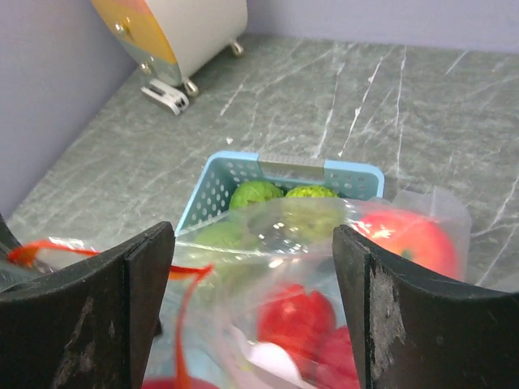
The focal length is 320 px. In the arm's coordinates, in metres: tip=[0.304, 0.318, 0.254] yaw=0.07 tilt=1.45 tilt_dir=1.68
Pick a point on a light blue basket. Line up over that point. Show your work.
Light blue basket: at (359, 181)
Where the gripper would land: (319, 322)
Offset right in the picture ≈ 0.063 m
Offset up in the picture ≈ 0.133 m
Picture right, in the arm's axes = (cos(yaw), sin(yaw)) = (cos(0.07), sin(0.07)) = (0.998, 0.070)
Picture up, in the arm's axes = (-sin(yaw), cos(yaw)) = (-0.070, 0.998)
Move = offset right · picture right + offset up · picture up = 0.063 · (0.998, 0.070) + 0.133 · (-0.070, 0.998) = (0.054, 0.137) m
New position = tip + move = (0.304, 0.318) + (0.054, 0.137) = (0.358, 0.455) m
Length of the move = √(0.054² + 0.137²) = 0.147 m
Lined up already (within 0.02 m)? 0.147 ≥ 0.02, so no
